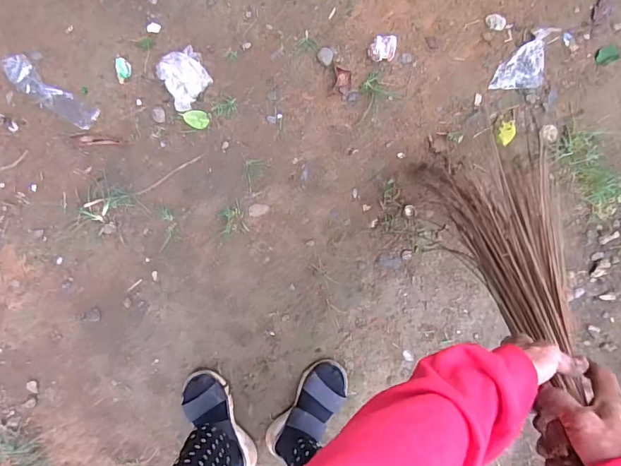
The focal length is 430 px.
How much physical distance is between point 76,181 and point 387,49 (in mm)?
722

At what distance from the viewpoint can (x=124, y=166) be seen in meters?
0.933

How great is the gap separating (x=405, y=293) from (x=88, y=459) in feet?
2.539

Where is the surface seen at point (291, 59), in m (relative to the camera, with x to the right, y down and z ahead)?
(-0.042, -0.373, 0.923)

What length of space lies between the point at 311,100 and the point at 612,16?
665 mm

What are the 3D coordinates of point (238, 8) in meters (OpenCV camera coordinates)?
(-0.154, -0.485, 0.923)

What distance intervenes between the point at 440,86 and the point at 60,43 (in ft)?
2.717

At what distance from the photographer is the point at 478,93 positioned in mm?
918

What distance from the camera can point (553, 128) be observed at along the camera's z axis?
909 millimetres

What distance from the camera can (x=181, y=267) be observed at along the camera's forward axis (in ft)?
3.061

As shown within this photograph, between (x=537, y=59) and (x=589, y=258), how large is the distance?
1.440ft

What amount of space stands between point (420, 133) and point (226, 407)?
718 millimetres

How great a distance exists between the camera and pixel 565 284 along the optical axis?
3.068 ft

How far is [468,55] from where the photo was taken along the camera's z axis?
2.990 feet

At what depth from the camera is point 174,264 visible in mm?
934

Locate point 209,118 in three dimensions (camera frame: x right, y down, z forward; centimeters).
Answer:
(-21.9, -24.8, 92.6)

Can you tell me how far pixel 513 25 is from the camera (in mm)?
905

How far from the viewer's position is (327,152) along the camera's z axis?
0.924 m
